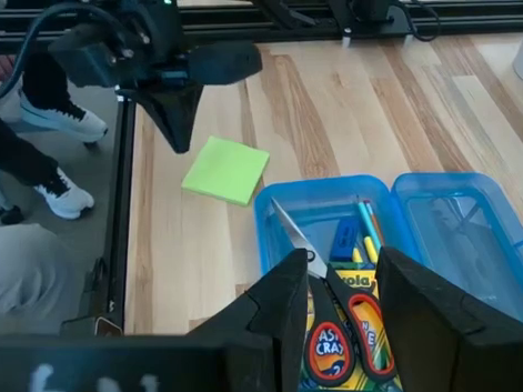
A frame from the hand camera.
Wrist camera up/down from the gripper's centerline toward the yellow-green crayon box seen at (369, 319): down
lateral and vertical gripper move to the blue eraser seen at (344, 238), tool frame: 3cm right / 11cm down
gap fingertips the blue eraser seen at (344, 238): 26cm
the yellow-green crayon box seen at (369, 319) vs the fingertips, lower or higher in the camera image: lower
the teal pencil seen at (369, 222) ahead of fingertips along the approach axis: 25cm
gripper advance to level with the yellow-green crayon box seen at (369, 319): 14cm
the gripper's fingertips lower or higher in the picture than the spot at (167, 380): higher
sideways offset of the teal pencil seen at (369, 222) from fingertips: 5cm right
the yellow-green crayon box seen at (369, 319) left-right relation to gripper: right
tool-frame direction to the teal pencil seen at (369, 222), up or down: down
